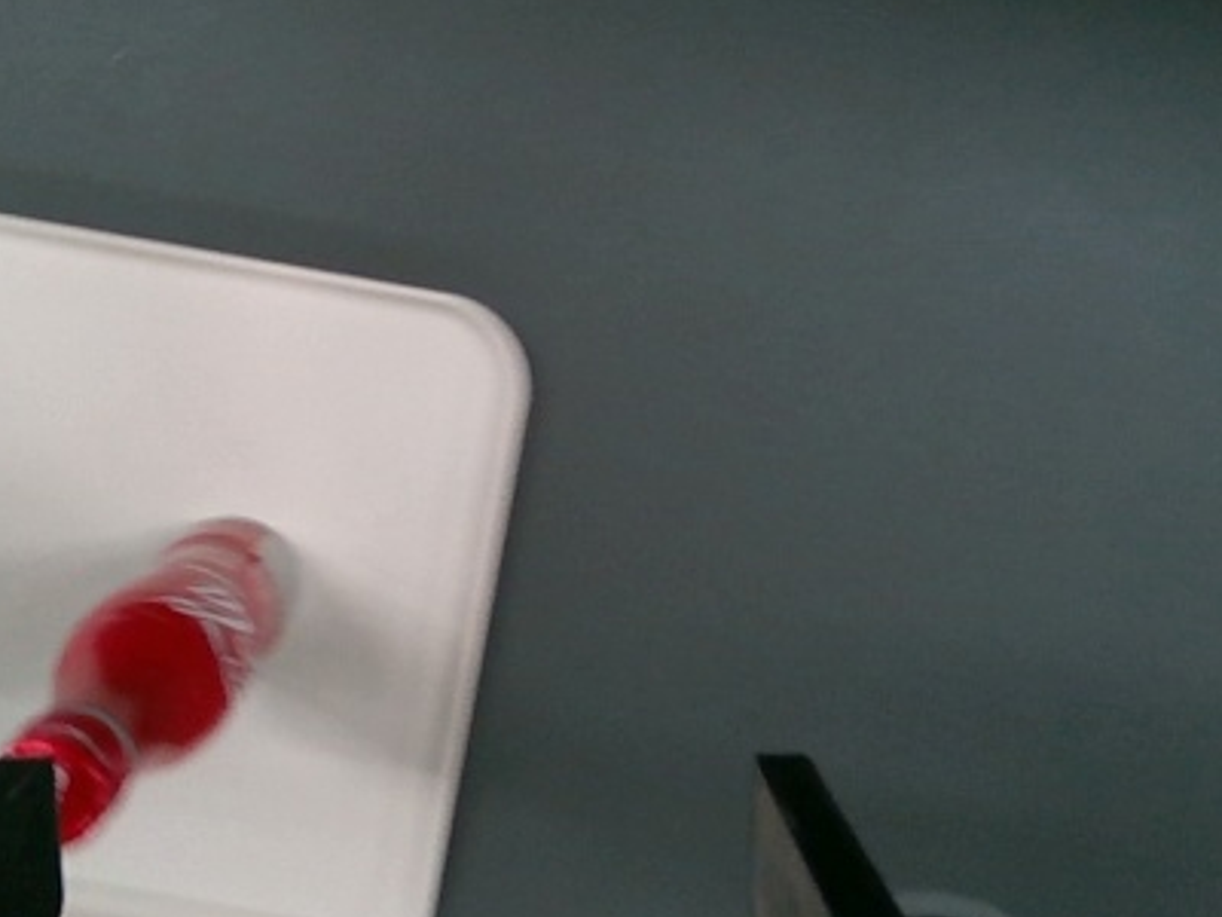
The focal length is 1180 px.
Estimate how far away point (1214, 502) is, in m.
0.44
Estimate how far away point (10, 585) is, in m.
0.44
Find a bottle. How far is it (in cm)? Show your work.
Position in the image: (163, 655)
Edge pixels: (101, 607), (207, 733)
Size in pixels = √((207 − 101)² + (733 − 607)²) = 165 px
True size ≈ 4.6 cm
Depth = focal length × true size / size in pixels = 1180 × 4.6 / 165 = 32.9 cm
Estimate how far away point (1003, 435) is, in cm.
44.0
